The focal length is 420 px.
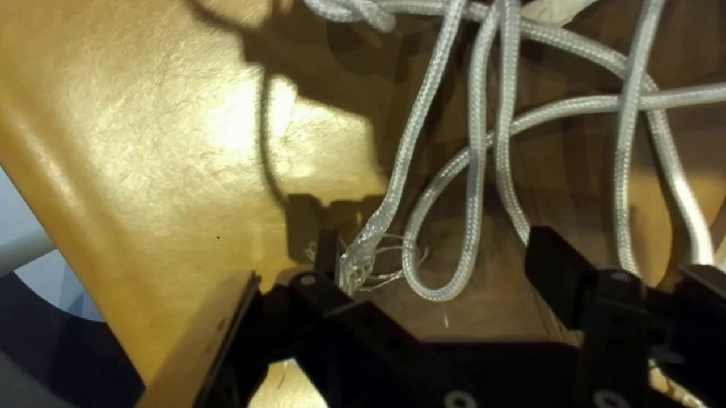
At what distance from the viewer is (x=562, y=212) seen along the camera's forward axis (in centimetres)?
17.3

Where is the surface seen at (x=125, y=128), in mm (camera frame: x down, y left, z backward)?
(-34, 106, -186)

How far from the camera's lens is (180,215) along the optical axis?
0.20 metres

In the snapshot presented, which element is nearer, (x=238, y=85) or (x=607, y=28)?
(x=607, y=28)

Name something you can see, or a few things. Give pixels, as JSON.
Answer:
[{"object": "white braided rope", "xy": [477, 170]}]

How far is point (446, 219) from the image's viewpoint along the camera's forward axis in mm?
181

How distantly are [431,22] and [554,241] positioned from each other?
9.3 cm

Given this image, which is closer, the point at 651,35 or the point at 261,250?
the point at 651,35

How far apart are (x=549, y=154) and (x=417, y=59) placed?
66 mm

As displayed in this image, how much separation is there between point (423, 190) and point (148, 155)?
12.5cm

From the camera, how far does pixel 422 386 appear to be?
0.07m

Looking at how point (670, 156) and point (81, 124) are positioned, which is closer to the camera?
point (670, 156)

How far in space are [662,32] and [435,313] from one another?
5.57 inches

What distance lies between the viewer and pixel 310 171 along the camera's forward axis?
18.3cm

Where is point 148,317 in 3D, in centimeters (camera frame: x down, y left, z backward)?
(5.7, 10.8, -21.1)

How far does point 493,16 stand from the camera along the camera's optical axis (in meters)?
0.15

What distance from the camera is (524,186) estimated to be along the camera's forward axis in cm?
17.2

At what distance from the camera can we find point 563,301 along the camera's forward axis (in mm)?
134
